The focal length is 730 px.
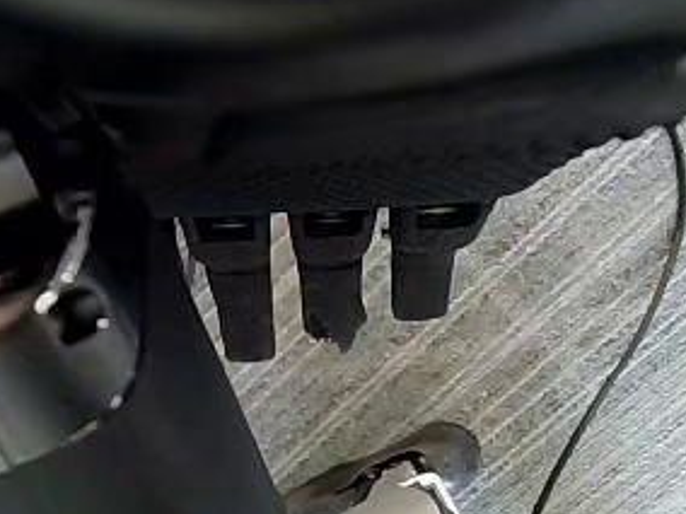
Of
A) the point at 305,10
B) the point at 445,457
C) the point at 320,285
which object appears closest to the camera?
the point at 305,10

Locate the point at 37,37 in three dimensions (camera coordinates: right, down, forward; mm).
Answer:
(-22, -15, 53)

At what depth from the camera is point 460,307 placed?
595 millimetres

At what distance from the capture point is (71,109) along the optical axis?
61mm

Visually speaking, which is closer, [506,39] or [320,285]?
[506,39]

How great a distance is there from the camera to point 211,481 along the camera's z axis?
0.245ft

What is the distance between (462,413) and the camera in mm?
587

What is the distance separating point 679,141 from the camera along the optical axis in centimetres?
59.4

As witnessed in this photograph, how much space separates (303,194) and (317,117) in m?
0.015

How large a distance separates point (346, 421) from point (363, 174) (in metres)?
0.534

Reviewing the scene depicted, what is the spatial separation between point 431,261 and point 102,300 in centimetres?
9.4

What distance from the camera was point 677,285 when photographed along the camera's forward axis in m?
0.586

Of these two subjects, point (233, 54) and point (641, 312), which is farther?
point (641, 312)

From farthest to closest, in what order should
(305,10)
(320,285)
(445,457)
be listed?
(445,457) > (320,285) > (305,10)

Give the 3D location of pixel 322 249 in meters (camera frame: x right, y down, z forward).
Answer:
(-0.004, -0.001, 0.131)

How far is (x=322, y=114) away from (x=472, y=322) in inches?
21.27

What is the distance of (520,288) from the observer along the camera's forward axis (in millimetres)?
592

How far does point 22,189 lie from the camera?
0.205ft

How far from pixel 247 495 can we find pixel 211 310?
5.77 inches

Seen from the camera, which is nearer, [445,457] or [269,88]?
[269,88]

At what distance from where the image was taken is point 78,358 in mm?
61

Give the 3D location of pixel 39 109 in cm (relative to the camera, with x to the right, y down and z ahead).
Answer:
(-2.5, -1.2, 6.1)

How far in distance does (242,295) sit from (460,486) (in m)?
0.475
